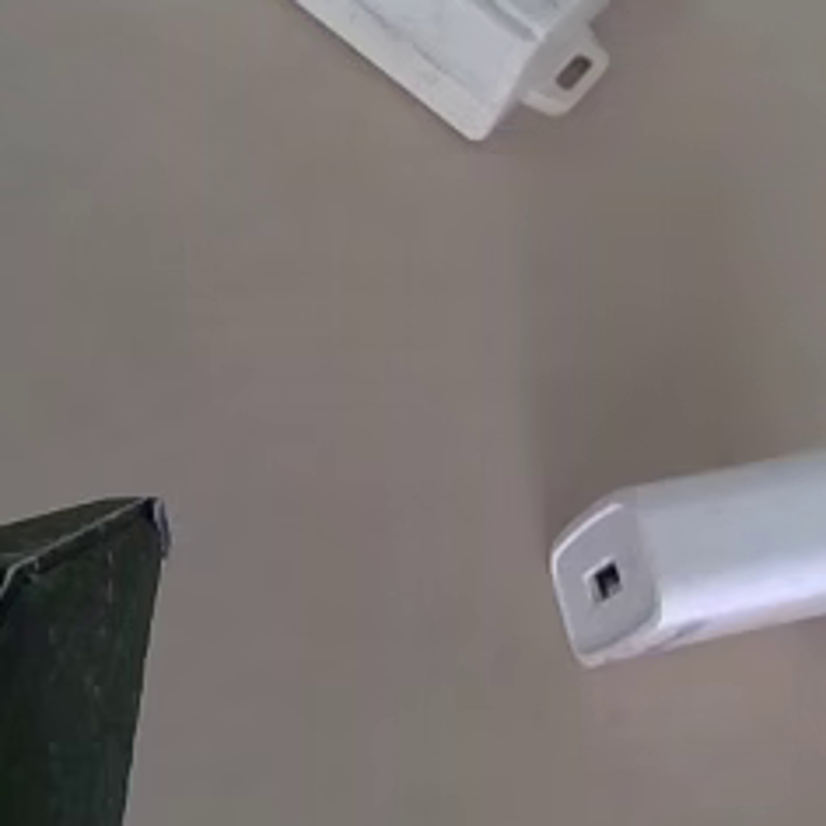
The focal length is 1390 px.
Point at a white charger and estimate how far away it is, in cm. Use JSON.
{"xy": [687, 561], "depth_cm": 20.9}
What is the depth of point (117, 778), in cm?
9.4
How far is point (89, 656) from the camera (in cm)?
8.7
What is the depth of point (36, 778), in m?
0.076
